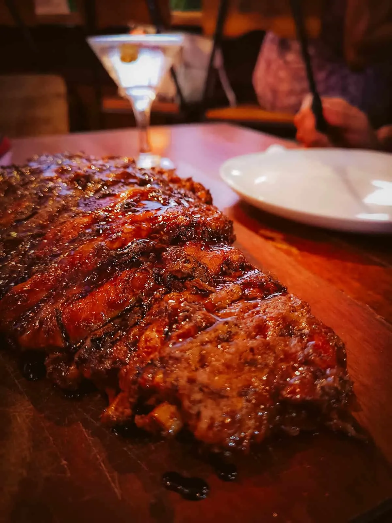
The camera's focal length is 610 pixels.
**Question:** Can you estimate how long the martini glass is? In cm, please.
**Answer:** 15.7

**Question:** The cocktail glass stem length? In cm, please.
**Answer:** 10.1

